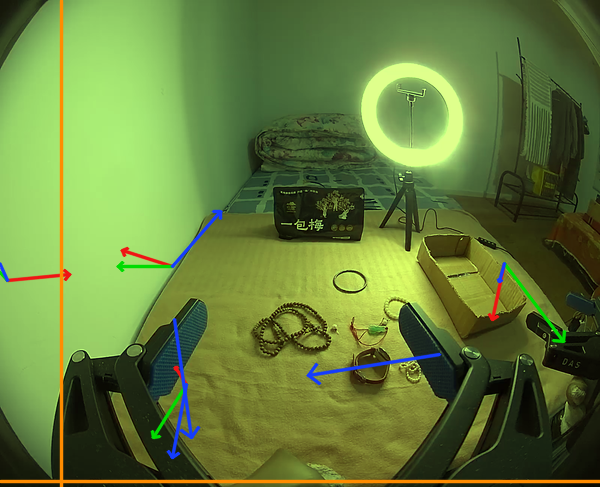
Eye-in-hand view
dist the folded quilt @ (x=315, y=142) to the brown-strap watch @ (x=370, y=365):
118.3 centimetres.
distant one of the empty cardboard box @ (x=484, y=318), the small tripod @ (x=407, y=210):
The small tripod.
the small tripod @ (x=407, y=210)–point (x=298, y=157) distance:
84.9 centimetres.
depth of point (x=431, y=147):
47.8 centimetres.
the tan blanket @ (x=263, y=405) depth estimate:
25.7 centimetres.
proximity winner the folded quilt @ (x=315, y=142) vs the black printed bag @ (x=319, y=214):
The black printed bag.
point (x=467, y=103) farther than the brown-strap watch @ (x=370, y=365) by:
109.6 centimetres.
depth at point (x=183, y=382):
27.5 centimetres.
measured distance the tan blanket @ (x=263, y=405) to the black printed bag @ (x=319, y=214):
46.3 centimetres.
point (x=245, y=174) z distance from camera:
119.5 centimetres.
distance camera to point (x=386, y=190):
101.5 centimetres.
